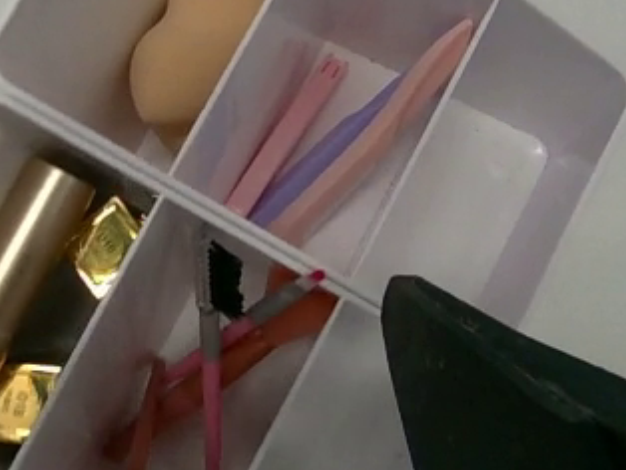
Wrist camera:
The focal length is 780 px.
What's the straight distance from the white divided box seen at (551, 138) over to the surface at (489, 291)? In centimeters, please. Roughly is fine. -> Approx. 6 cm.
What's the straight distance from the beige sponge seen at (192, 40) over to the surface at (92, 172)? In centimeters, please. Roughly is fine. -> Approx. 5 cm.
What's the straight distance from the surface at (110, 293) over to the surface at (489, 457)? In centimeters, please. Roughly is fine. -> Approx. 11 cm.
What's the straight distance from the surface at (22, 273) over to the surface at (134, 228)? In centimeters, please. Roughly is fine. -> Approx. 3 cm.
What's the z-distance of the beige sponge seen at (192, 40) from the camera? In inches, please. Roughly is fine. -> Approx. 9 in.
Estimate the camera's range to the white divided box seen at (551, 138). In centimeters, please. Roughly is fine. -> Approx. 30 cm.
